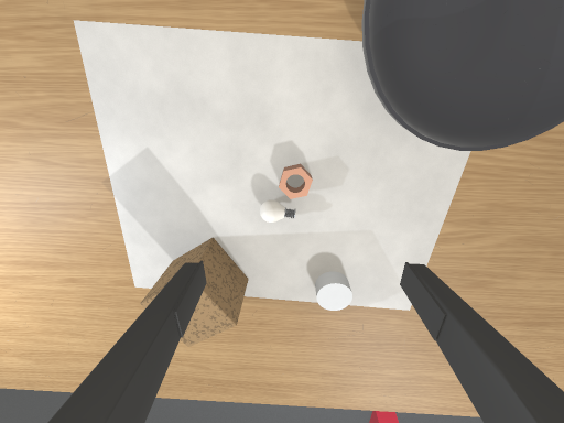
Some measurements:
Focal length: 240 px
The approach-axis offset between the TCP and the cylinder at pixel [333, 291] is 14.8 centimetres.
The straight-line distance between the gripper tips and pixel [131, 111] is 25.3 centimetres.
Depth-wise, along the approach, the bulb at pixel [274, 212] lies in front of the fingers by 14.9 centimetres.
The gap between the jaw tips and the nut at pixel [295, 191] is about 16.2 centimetres.
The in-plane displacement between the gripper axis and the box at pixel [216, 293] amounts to 8.2 centimetres to the left and 11.6 centimetres down.
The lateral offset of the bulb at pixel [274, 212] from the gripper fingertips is 2.0 centimetres to the left.
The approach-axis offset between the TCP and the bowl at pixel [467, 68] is 16.6 centimetres.
